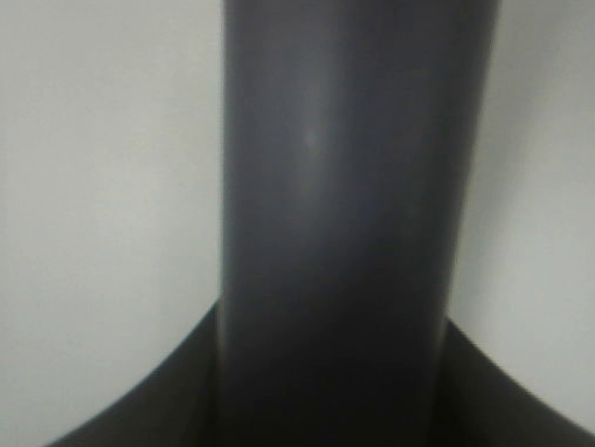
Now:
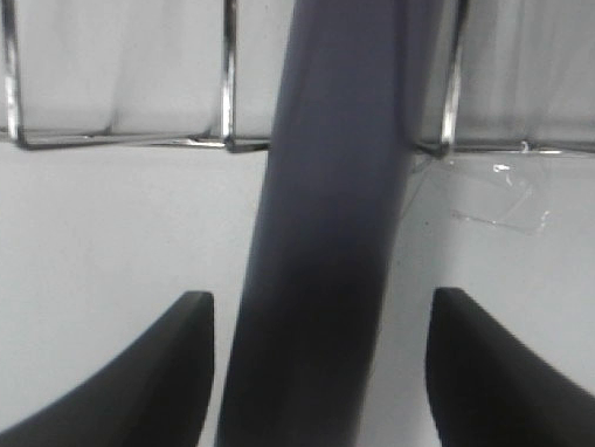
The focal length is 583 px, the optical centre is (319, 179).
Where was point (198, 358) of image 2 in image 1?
on the gripper
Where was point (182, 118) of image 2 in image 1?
out of view
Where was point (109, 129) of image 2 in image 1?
out of view
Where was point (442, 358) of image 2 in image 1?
on the gripper
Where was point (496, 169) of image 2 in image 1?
out of view
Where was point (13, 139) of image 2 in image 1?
out of view
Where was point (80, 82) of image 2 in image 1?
out of view
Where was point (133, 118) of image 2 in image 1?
out of view
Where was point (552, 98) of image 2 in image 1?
out of view
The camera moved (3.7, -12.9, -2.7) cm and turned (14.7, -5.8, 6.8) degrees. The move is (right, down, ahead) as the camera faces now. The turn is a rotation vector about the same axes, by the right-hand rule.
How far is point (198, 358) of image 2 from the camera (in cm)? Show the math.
Match in image 1: it moves with the camera, so can't triangulate
Depth by eye ≈ 10.4 cm
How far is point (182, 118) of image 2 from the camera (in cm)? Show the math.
Match in image 1: out of view, so can't triangulate
Depth by eye ≈ 21.0 cm
